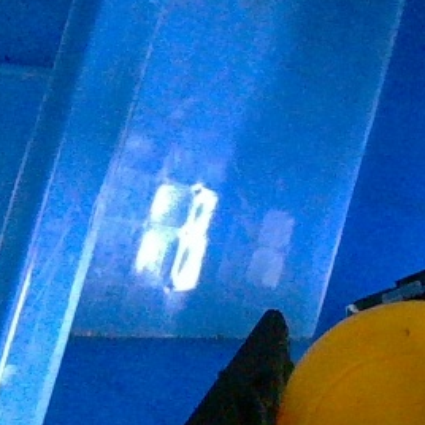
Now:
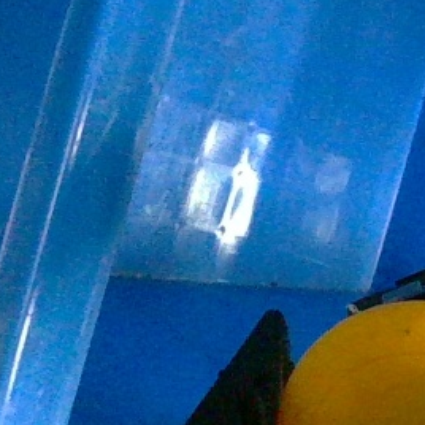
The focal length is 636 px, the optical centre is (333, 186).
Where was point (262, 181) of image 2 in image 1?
[208, 239]
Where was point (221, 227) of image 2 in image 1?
[169, 284]
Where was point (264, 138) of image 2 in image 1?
[210, 200]
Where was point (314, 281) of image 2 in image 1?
hidden
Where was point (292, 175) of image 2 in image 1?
[237, 231]
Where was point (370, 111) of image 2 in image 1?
[310, 171]
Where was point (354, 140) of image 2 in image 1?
[295, 198]
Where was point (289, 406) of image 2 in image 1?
on the gripper
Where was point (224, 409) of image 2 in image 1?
on the gripper
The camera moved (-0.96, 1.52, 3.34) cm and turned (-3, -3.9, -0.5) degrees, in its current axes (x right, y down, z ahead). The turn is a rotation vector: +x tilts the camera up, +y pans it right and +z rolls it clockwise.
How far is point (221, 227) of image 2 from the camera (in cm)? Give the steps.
Same point in image 1: (169, 284)
Lens distortion: small
Corrected for the turn = (169, 284) rotated by (3, 3.9, 0.5) degrees = (215, 248)
Shift in y = 248 − 227 = 21 px
Pixels from centre = 248 − 186 = 62 px
Depth = (focal length × move down − pixels from centre × move ahead) / shift = (636 × 1.52 − 62 × 3.34) / 21 = (966.72 − 207.08) / 21 = 759.64 / 21 = 36.2 cm
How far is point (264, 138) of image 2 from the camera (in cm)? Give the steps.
Same point in image 1: (210, 200)
Lens distortion: small
Corrected for the turn = (210, 200) rotated by (3, 3.9, 0.5) degrees = (254, 166)
Shift in y = 166 − 138 = 28 px
Pixels from centre = 166 − 186 = -20 px
Depth = (focal length × move down − pixels from centre × move ahead) / shift = (636 × 1.52 − (-20) × 3.34) / 28 = (966.72 − (-66.8)) / 28 = 1033.52 / 28 = 36.9 cm
